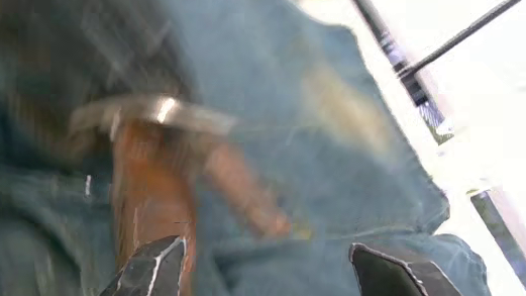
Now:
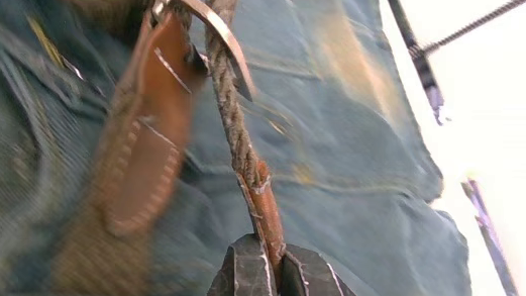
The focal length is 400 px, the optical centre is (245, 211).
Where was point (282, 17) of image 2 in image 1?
[266, 80]
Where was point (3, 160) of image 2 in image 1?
[30, 286]
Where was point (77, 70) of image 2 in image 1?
[84, 187]
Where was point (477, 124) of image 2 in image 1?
[470, 144]
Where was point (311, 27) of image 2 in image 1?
[295, 82]
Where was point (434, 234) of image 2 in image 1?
[443, 261]
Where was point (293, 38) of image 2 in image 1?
[279, 98]
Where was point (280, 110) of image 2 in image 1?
[274, 172]
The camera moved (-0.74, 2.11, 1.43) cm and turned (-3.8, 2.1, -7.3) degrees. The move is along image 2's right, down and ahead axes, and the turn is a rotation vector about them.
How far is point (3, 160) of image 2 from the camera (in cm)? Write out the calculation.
Match in image 1: (30, 286)
Lens distortion: small
With the camera's turn undone = (30, 286) rotated by (3.8, -2.1, 7.3) degrees = (6, 231)
Disparity in y = 231 − 160 = 71 px
Pixels from centre = 231 − 211 = 20 px
Depth = (focal length × move down − pixels from centre × move ahead) / disparity = (400 × 2.11 − 20 × 1.43) / 71 = (844 − 28.6) / 71 = 815.4 / 71 = 11.5 cm
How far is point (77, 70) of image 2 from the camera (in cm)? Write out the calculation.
Match in image 1: (84, 187)
Lens distortion: small
With the camera's turn undone = (84, 187) rotated by (3.8, -2.1, 7.3) degrees = (72, 138)
Disparity in y = 138 − 70 = 68 px
Pixels from centre = 138 − 211 = -73 px
Depth = (focal length × move down − pixels from centre × move ahead) / disparity = (400 × 2.11 − (-73) × 1.43) / 68 = (844 − (-104.39)) / 68 = 948.39 / 68 = 13.9 cm
